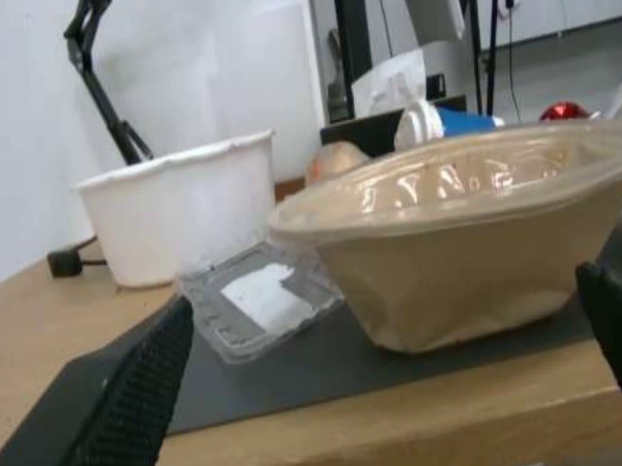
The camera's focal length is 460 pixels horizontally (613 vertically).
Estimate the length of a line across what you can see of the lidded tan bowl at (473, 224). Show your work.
Real span ≈ 10.9 cm
Opposite edges: (450, 139), (503, 329)
Span in the image = √((503 − 450)² + (329 − 139)²) = 197 px
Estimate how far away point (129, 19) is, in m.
0.772
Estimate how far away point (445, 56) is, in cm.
280.8
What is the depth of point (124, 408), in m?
0.086
